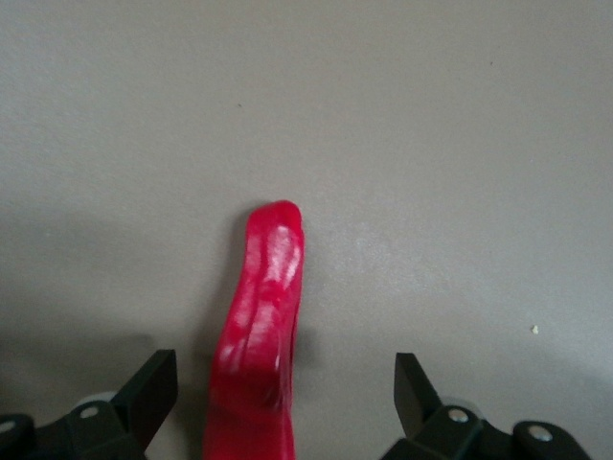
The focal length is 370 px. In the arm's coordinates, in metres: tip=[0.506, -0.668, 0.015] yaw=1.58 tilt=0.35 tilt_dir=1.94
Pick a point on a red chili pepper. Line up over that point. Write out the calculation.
Red chili pepper: pixel (250, 387)
Spot straight below the gripper: (286, 374)
Offset right in the picture ≈ -0.018 m
Offset up in the picture ≈ 0.000 m
Picture right, in the arm's axes = (cos(yaw), sin(yaw)) = (cos(1.58), sin(1.58)) = (-0.009, 1.000)
Picture up, in the arm's axes = (-sin(yaw), cos(yaw)) = (-1.000, -0.009)
Move = offset right × picture right + offset up × picture up = -0.018 × (-0.009, 1.000) + 0.000 × (-1.000, -0.009) = (0.000, -0.018) m
New position = tip + move = (0.506, -0.668) + (0.000, -0.018) = (0.506, -0.686) m
Length of the move = √(0.000² + (-0.018)²) = 0.018 m
Lined up to begin with (within 0.02 m)? 0.018 < 0.02, so yes
